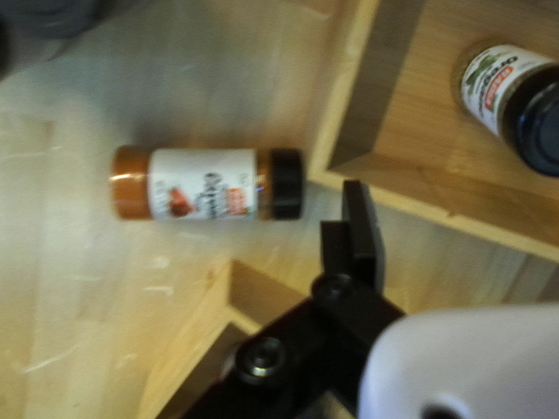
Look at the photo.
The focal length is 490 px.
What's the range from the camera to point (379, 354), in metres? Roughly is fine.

0.09 m

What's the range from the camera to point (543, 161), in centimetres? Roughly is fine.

19 cm

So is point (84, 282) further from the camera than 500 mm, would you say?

no

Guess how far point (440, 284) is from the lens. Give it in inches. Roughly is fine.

14 in

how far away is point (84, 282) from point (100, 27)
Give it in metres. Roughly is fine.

0.18 m

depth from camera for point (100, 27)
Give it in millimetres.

275 mm

